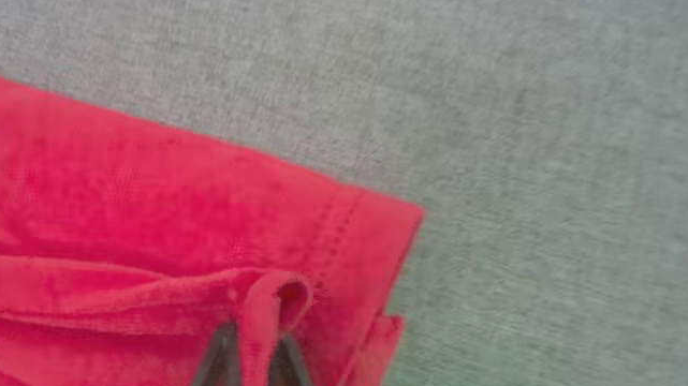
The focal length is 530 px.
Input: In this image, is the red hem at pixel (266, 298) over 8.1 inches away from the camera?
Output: No
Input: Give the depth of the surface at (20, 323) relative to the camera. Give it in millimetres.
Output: Around 104 millimetres
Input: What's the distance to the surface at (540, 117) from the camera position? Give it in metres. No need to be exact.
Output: Around 0.14 metres
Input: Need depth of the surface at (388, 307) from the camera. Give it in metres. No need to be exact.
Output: Around 0.12 metres
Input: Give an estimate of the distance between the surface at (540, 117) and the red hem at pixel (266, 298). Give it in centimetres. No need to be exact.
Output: Around 9 centimetres
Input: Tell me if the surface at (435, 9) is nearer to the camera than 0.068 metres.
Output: No
